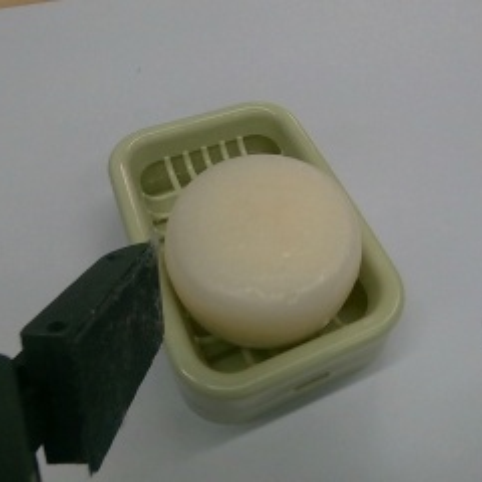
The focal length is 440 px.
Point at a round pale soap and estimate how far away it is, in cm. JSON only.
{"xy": [262, 248], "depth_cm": 14.0}
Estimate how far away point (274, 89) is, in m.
0.26
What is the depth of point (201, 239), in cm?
14.2
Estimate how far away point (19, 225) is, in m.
0.20
